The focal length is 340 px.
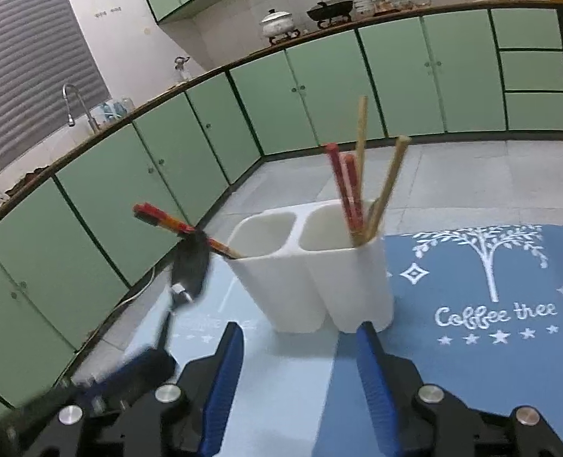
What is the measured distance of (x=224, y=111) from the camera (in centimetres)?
211.2

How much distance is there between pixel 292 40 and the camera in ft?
5.860

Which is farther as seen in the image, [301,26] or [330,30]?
[301,26]

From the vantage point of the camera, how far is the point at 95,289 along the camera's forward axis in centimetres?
139.7

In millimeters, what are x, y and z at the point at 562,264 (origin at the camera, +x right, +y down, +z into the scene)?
(337, 37, 294)

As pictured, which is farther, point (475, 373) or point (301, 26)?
point (301, 26)

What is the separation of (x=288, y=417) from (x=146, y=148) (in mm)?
1614

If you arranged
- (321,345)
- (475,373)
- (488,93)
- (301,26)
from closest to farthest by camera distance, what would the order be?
(475,373)
(321,345)
(488,93)
(301,26)

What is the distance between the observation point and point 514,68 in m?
1.257

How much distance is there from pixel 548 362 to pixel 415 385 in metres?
0.254

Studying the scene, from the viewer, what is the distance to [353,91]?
5.977 feet

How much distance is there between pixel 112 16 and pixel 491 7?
95.17 inches

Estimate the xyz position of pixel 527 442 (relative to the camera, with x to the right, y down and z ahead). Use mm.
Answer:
(55, 48, 48)

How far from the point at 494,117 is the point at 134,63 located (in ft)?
7.849

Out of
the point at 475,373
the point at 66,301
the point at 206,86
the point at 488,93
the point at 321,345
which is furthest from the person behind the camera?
the point at 206,86

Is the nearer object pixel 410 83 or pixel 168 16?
pixel 410 83

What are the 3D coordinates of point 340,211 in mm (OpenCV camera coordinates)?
(56, -17, 320)

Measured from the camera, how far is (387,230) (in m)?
1.294

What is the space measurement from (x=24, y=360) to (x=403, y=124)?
2.309 meters

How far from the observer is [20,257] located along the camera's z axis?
1092 mm

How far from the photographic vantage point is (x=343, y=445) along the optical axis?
23.7 centimetres

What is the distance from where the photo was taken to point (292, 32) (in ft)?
6.546

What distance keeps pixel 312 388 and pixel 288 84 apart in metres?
1.997
